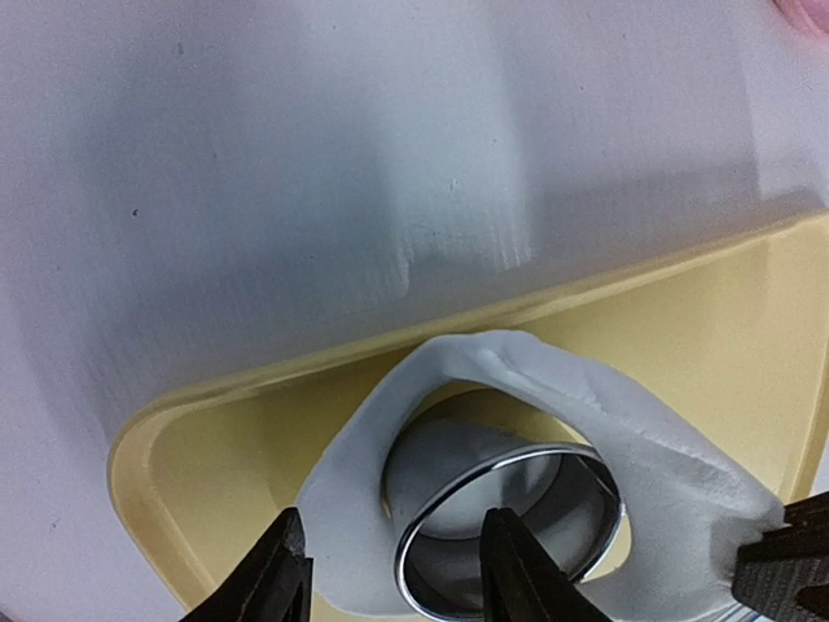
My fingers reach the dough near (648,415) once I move 5 centimeters right, 4 centimeters up and 0 centimeters back.
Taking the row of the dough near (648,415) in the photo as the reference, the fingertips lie below it.
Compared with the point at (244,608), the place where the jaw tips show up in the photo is higher.
